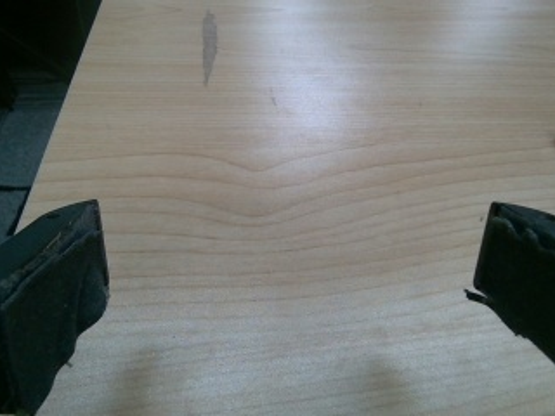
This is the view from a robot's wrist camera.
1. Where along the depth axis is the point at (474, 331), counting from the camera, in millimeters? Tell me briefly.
From the lens, the point at (474, 331) is about 125 mm away.
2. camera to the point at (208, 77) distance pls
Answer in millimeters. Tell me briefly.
Measured from the camera, the point at (208, 77) is 204 mm away.
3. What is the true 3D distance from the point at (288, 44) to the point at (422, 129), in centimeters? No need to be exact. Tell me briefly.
Measured point to point, the point at (288, 44) and the point at (422, 129) are 10 cm apart.
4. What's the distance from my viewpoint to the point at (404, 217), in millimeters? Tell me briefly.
From the lens, the point at (404, 217) is about 153 mm away.
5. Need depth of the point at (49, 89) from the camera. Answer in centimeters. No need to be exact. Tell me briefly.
Looking through the camera, the point at (49, 89) is about 122 cm away.
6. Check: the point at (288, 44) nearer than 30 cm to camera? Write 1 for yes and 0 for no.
1
